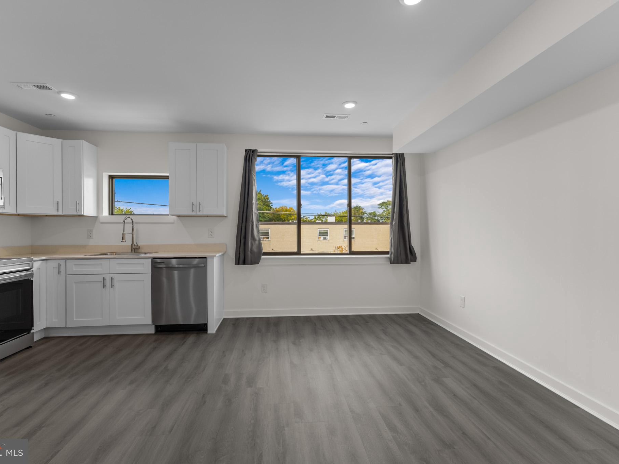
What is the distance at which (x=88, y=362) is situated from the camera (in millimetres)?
2807

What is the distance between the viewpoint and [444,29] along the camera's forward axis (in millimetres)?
2087

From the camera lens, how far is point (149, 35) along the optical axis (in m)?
2.10

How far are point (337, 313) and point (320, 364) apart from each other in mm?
1684

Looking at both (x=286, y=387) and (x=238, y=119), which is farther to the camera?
(x=238, y=119)

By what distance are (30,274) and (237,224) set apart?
2254 millimetres

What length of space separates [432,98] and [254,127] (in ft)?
7.06

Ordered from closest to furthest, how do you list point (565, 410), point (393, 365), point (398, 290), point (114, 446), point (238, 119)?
point (114, 446) < point (565, 410) < point (393, 365) < point (238, 119) < point (398, 290)

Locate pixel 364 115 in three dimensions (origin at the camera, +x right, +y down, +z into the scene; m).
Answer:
(0.63, -1.35, 3.63)

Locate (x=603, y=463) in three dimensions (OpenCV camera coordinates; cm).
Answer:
(151, 119, 165)

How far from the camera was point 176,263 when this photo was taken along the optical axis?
3.57 metres

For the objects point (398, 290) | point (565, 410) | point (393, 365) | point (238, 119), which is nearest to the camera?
point (565, 410)

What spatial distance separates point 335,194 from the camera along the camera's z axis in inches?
187

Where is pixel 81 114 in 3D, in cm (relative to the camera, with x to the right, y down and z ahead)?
(-261, -134, 349)

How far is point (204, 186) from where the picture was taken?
3939 mm

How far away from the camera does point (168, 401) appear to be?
2.17m

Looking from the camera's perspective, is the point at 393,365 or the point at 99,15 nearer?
the point at 99,15

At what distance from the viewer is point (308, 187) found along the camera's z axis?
4701 millimetres

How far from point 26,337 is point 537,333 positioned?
4.70 metres

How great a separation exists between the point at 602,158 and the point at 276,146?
3.41 m

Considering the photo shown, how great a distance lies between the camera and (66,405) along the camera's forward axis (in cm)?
210

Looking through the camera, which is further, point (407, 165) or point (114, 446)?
point (407, 165)

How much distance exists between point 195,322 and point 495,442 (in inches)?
118
